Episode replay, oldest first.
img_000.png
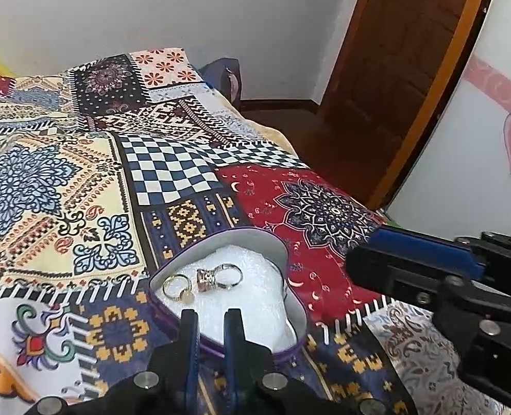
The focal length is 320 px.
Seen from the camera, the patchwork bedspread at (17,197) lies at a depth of 9 inches.
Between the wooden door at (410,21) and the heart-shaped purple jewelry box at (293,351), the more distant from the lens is the wooden door.
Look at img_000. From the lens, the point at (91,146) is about 12 inches away.
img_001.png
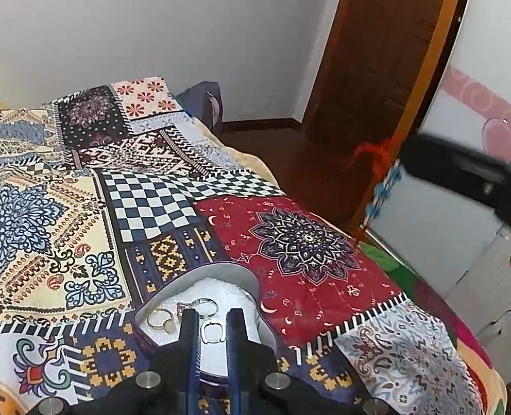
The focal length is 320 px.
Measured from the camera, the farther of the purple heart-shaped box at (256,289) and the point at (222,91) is the point at (222,91).
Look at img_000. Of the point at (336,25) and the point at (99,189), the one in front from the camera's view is the point at (99,189).
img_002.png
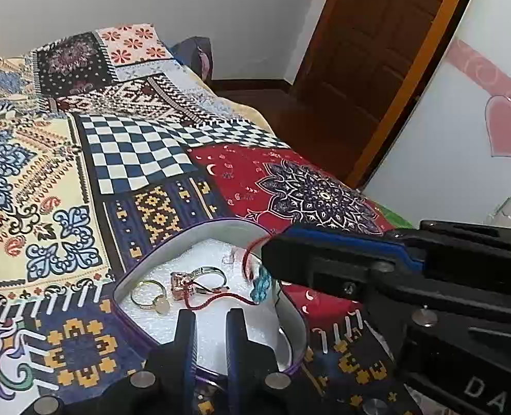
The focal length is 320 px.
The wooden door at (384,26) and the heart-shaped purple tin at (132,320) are 74 inches apart.
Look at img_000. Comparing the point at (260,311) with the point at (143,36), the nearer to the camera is the point at (260,311).
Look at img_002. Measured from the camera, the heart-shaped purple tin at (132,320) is 5 inches away.
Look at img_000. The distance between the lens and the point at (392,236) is 5 inches.
